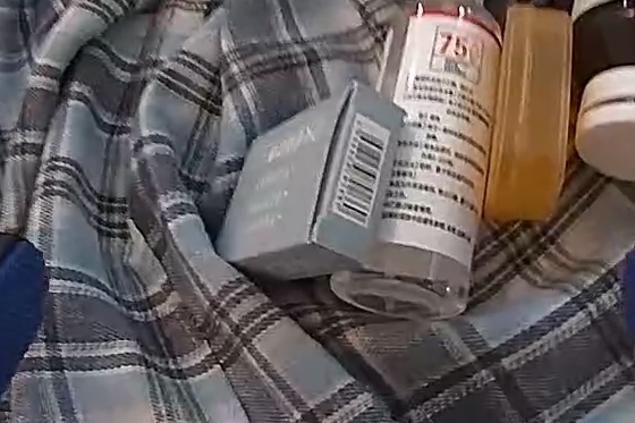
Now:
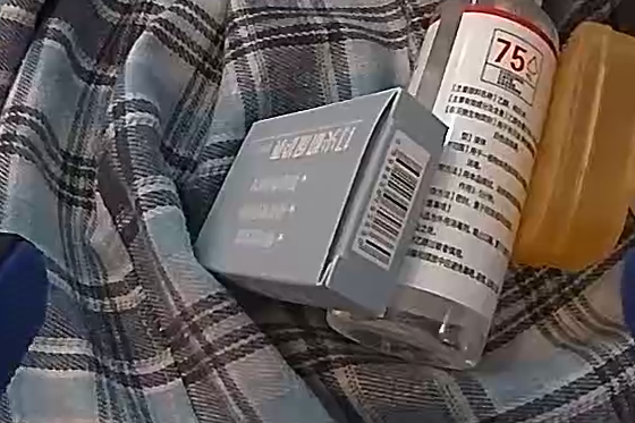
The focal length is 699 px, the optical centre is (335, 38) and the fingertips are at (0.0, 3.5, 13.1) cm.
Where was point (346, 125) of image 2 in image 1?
[319, 119]
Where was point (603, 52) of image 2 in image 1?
[528, 28]
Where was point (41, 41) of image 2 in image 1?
[66, 102]
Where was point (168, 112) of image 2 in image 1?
[181, 145]
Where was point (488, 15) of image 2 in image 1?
[431, 16]
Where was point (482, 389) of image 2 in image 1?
[474, 329]
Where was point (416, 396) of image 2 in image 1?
[418, 342]
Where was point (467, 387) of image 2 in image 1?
[461, 329]
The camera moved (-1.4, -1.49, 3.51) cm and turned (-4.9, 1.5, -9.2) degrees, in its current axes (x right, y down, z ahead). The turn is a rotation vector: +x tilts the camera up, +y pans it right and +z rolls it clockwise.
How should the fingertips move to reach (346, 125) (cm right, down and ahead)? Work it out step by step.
Match in image 1: (319, 119)
Lens distortion: small
Without the rotation = (319, 119) rotated by (4.9, -1.5, 9.2) degrees = (293, 54)
Parallax in y = 54 − 125 = -71 px
Pixels from centre = 54 − 38 = 16 px
Depth = (focal length × move down − pixels from centre × move ahead) / parallax = (699 × (-1.49) − 16 × 3.51) / (-71) = (-1041.51 − 56.16) / (-71) = -1097.67 / (-71) = 15.5 cm
Right of the camera = (x − centre x) × depth / focal length = (346 − 335) × 15.5 / 699 = 0.2 cm
Down from the camera = (y − centre y) × depth / focal length = (125 − 38) × 15.5 / 699 = 1.9 cm
Offset = (right, down, depth) − fingertips = (0.2, 1.9, 15.5) − (0.0, 3.5, 13.1) = (0.2, -1.6, 2.4) cm
Between the fingers? no
